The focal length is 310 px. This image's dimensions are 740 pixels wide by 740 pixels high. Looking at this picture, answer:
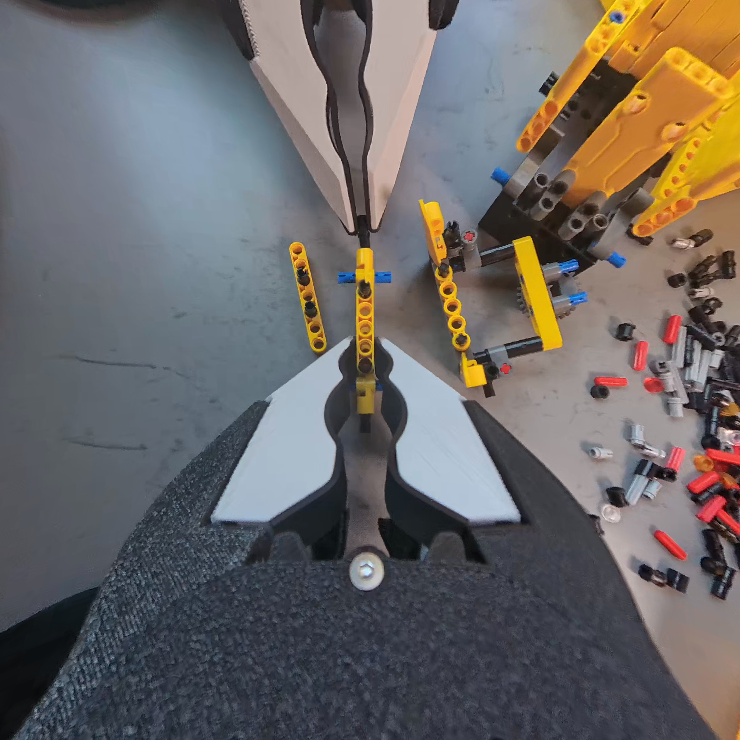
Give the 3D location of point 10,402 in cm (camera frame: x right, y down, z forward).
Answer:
(-16.0, 1.4, 13.8)

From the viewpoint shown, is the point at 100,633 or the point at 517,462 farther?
the point at 517,462

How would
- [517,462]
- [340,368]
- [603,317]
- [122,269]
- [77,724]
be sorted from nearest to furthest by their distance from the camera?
[77,724], [517,462], [340,368], [122,269], [603,317]

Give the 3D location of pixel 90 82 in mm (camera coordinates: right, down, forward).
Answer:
(-145, -149, 161)

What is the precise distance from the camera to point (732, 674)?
15.1cm

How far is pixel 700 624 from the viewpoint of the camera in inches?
6.02

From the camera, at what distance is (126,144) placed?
159 mm

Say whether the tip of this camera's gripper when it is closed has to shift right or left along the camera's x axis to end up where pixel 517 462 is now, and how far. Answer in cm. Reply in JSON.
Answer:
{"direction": "right", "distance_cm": 3.6}

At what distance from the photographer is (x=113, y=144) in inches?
6.22

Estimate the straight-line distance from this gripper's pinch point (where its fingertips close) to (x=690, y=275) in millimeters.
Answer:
190

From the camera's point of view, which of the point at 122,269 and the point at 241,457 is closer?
the point at 241,457

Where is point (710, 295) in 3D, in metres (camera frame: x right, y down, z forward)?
(0.191, -0.042, 0.174)

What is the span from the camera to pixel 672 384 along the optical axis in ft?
0.539

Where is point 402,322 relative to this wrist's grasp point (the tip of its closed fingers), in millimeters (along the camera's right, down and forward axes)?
(17, -10, 8)

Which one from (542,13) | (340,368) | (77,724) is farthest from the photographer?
(542,13)

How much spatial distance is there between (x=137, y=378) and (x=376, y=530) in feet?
0.433

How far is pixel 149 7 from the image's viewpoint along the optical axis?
0.557ft

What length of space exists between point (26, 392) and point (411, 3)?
0.697ft

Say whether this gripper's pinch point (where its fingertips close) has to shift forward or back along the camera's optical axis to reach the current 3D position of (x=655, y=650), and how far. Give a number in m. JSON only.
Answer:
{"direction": "back", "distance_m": 0.106}

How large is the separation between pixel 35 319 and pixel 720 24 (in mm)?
320

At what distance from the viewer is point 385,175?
0.125 meters

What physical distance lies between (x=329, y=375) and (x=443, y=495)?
0.181ft

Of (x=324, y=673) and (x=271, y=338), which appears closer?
(x=324, y=673)

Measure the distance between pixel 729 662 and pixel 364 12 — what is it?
0.321m

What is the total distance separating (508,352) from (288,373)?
0.349 ft

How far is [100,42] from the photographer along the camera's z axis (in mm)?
164

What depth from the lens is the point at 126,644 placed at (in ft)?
0.152
